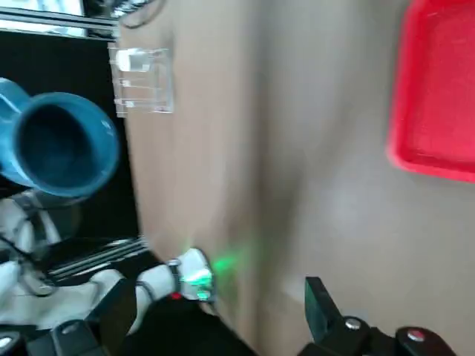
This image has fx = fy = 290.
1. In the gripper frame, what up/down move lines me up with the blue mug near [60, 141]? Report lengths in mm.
Up: 77 millimeters
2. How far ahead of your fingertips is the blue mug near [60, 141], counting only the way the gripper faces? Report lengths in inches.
4.9 inches
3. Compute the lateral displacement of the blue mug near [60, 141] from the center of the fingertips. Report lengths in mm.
Left: 162 millimeters
